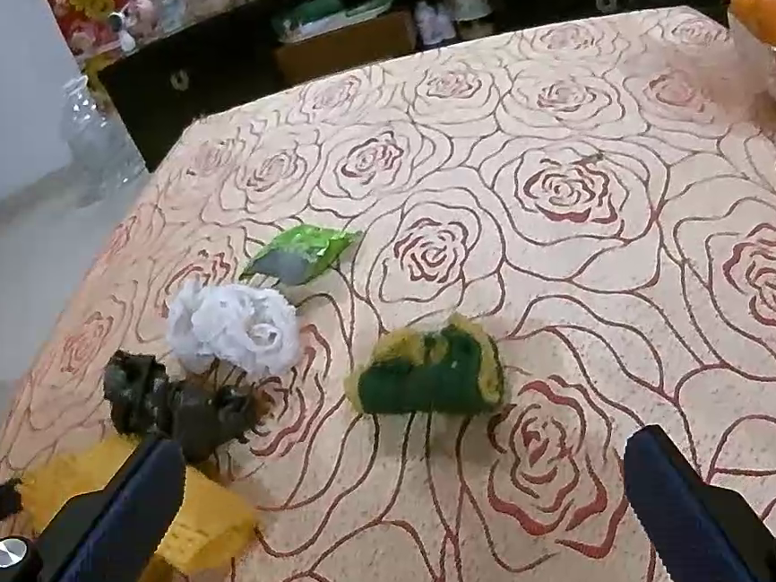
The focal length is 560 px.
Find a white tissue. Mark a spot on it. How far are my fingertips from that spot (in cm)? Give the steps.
Where the fingertips would meet: at (408, 439), depth ~ 12.9 cm
White tissue: at (241, 325), depth ~ 26.0 cm
Ahead = object depth - fingertip depth = 26.0 - 12.9 = 13.1 cm
Right of the fingertips ~ -8.0 cm
Down from the fingertips ~ -1.8 cm
Total distance = sqrt(ahead**2 + right**2 + down**2) = sqrt(13.1**2 + (-8.0)**2 + (-1.8)**2) = 15.5 cm
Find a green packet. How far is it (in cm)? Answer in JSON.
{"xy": [301, 252], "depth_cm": 32.2}
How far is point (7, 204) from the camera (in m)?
2.155
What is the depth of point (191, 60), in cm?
132.6
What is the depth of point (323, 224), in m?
0.380
